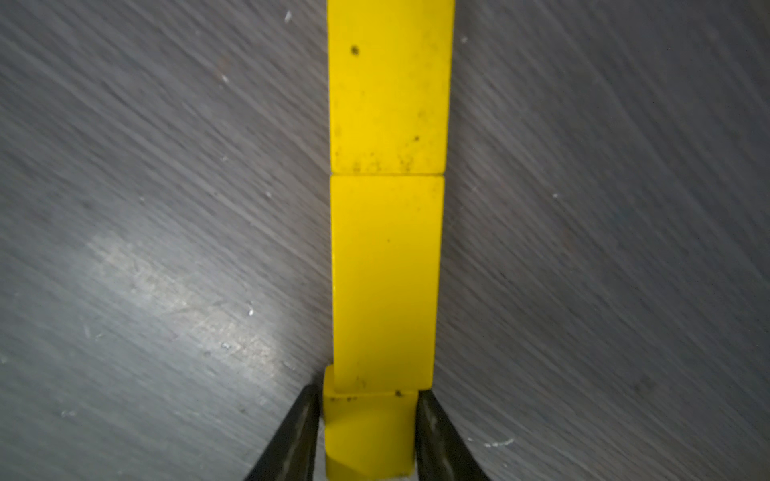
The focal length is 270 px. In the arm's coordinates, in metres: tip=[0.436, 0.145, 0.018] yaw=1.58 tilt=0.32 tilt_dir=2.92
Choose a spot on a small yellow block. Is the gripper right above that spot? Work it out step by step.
Small yellow block: at (368, 436)
Spot straight below the gripper: (375, 395)
Gap right in the picture ≈ -0.003 m
Gap up in the picture ≈ -0.003 m
Picture right, in the arm's axes = (cos(yaw), sin(yaw)) = (cos(1.58), sin(1.58)) = (-0.009, 1.000)
Picture up, in the arm's axes = (-sin(yaw), cos(yaw)) = (-1.000, -0.009)
Move = gap right × picture right + gap up × picture up = -0.003 × (-0.009, 1.000) + (-0.003) × (-1.000, -0.009) = (0.003, -0.003) m
Target = tip + move = (0.436, 0.145) + (0.003, -0.003) = (0.439, 0.142) m
Length of the move = √(0.003² + (-0.003)²) = 0.004 m
Lined up (within 0.02 m)? 0.004 < 0.02, so yes
